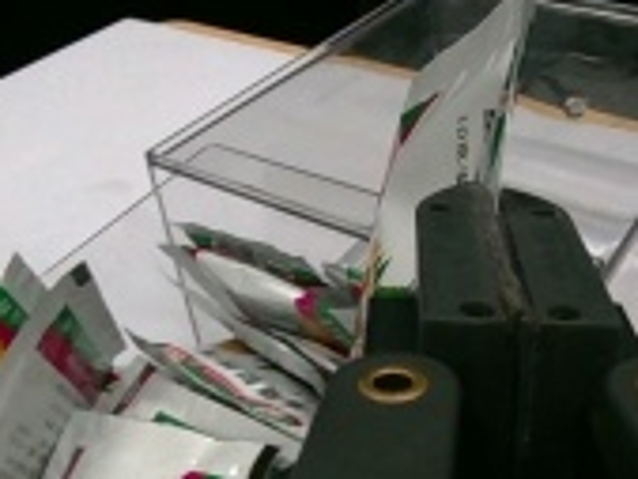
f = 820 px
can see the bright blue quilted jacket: 0
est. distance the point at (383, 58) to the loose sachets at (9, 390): 22.3 cm
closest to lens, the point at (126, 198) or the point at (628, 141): The point at (628, 141)
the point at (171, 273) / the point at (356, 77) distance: 12.3 cm
